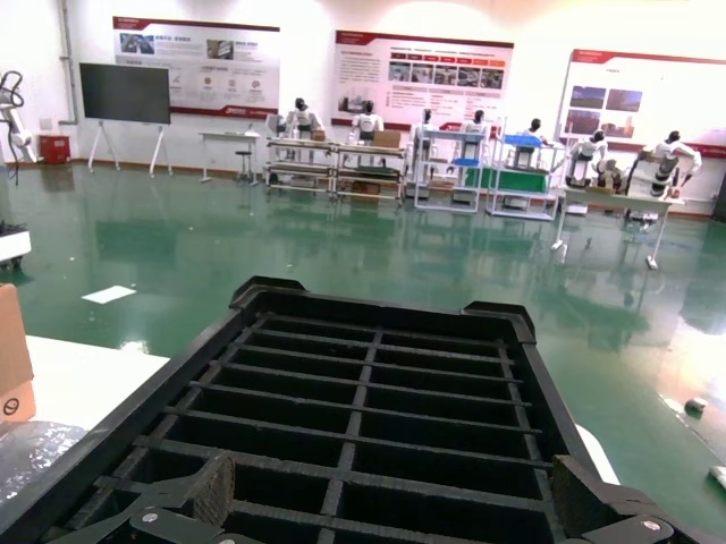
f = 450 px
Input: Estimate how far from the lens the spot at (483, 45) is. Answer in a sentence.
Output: The spot at (483, 45) sits 5.77 meters from the camera.
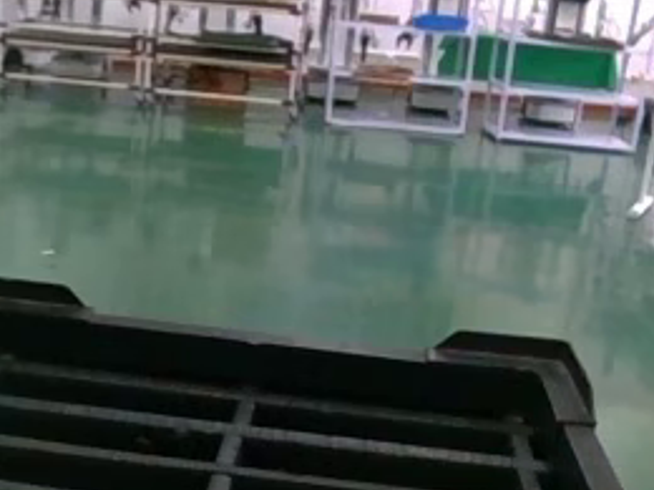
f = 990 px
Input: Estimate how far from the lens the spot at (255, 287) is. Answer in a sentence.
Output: The spot at (255, 287) sits 3.16 meters from the camera.
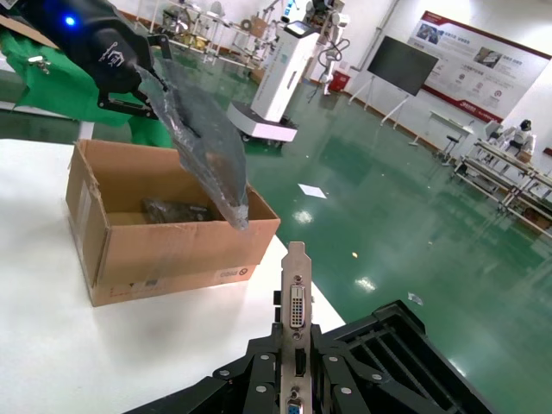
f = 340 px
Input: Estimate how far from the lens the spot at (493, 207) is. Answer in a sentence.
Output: The spot at (493, 207) sits 5.37 meters from the camera.
